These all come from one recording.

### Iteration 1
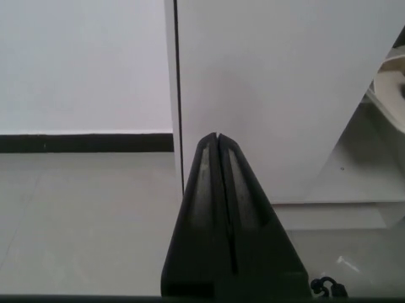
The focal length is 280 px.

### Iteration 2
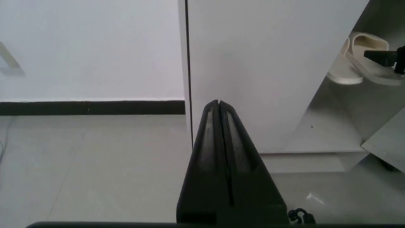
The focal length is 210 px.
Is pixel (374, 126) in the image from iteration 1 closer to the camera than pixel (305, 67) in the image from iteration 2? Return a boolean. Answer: False
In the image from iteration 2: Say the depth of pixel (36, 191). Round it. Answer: Approximately 0.51 meters
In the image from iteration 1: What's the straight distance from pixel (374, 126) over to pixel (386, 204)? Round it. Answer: Approximately 0.16 meters
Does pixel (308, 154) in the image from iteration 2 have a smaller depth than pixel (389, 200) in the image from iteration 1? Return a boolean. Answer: False
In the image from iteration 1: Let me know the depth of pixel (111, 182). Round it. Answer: Approximately 0.59 meters
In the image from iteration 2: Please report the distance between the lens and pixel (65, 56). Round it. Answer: Approximately 0.50 meters
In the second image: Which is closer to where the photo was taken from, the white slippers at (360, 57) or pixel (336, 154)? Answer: The white slippers at (360, 57)
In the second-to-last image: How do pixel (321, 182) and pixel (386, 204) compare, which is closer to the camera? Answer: Pixel (321, 182)
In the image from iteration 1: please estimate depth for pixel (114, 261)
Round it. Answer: Approximately 0.49 meters
